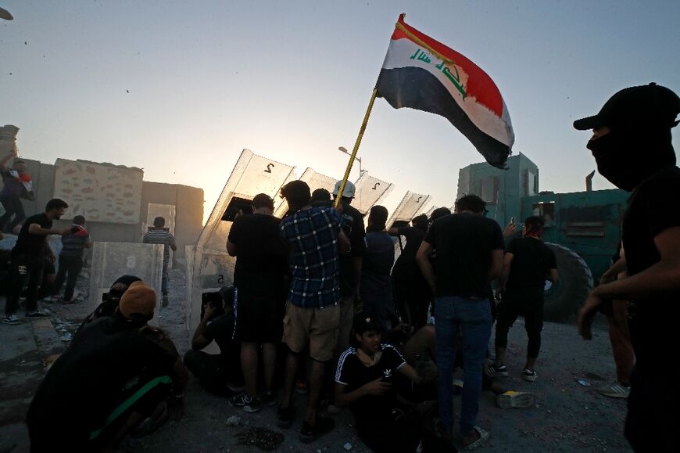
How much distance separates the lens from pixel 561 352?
4746 millimetres

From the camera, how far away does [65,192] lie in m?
14.8

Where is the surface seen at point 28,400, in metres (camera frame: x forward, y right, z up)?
(2.89, -2.65, -1.48)

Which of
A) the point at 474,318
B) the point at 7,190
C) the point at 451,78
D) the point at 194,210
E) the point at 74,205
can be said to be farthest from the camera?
the point at 194,210

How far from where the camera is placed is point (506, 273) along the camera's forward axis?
155 inches

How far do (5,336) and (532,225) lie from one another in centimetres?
667

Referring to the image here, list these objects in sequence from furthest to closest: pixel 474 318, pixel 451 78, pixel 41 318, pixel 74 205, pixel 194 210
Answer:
pixel 194 210
pixel 74 205
pixel 41 318
pixel 451 78
pixel 474 318

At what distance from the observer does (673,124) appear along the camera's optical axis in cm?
106

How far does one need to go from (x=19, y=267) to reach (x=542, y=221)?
7277mm

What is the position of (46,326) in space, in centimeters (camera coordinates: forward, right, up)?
(479, -414, -141)

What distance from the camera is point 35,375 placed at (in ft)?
11.1

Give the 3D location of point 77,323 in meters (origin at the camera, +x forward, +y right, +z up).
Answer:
(5.24, -4.05, -1.50)

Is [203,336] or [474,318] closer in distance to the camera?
[474,318]

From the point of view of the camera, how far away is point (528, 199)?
782cm

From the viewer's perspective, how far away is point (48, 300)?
6.33 meters

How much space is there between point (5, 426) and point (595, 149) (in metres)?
4.00

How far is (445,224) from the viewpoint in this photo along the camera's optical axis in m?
2.82

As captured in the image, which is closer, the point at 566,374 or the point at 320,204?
the point at 320,204

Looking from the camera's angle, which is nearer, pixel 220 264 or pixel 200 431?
pixel 200 431

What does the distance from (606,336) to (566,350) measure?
4.32 ft

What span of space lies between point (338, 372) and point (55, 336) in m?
4.20

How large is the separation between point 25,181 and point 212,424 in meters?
9.21

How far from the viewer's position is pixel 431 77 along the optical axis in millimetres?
3822
